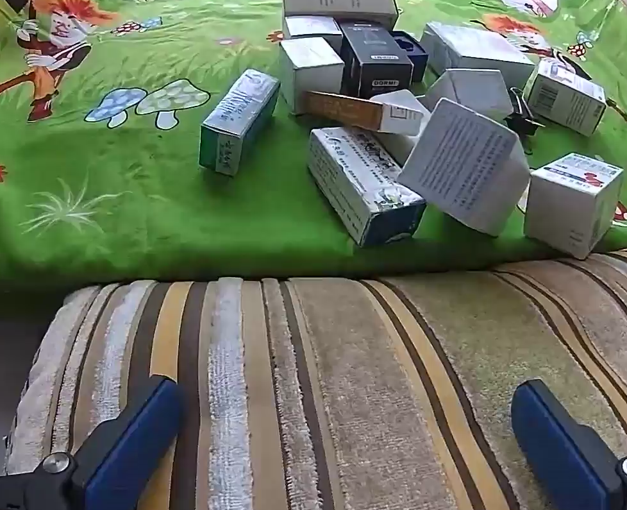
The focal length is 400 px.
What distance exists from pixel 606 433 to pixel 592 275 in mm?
98

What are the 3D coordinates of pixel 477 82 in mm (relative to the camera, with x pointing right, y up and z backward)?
(105, 114, -226)

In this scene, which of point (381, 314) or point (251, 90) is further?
point (251, 90)

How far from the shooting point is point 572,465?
0.06 metres

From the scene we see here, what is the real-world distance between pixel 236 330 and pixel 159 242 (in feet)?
0.29

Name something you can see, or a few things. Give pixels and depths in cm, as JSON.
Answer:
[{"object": "black box", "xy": [376, 63], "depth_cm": 24.4}, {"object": "striped cushion", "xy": [354, 432], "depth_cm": 9.5}, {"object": "green cartoon-print cloth", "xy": [97, 194], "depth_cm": 21.6}]

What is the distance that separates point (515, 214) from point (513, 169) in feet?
0.28

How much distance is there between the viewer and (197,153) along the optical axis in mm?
238

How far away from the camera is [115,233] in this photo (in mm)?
197

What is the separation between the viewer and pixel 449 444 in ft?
0.29

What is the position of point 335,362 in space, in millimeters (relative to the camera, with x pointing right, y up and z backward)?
(6, -32, -117)

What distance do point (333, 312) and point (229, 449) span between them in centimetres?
6.5

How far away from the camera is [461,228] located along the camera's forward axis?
0.671ft

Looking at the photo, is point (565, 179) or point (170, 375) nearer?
point (170, 375)

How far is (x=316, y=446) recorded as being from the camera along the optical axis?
9.1 centimetres

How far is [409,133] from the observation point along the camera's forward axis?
8.06 inches

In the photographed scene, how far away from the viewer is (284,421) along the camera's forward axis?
9.8cm

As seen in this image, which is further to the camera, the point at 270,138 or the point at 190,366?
the point at 270,138
